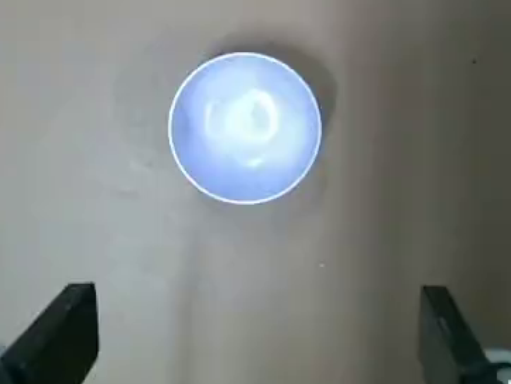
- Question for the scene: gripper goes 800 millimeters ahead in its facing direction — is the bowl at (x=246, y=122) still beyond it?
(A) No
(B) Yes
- A
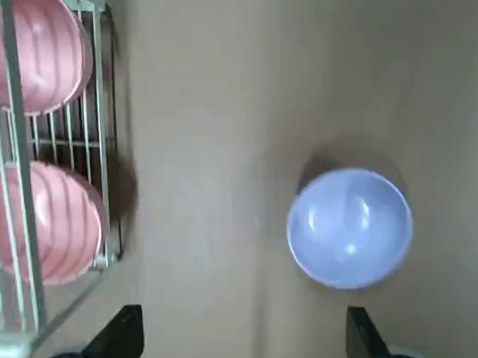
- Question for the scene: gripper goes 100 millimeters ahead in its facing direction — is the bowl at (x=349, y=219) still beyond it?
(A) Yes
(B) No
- A
